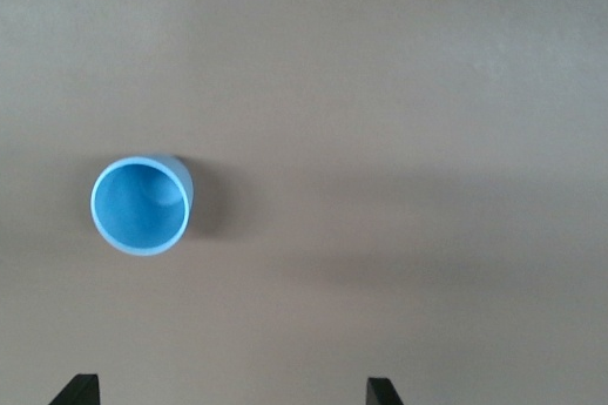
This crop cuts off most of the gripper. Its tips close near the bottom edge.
Say whether the cup at 142,195 is left of the gripper.
A) Yes B) No
=> A)
In the gripper's frame of reference, is the cup at 142,195 up or down from the jaws' axis, and how much?
A) up by 2 inches B) down by 2 inches
=> A)
If the gripper moves 5.2 inches in the direction it points, is it still short of the cup at 142,195, or not?
A) Yes B) No
=> A)
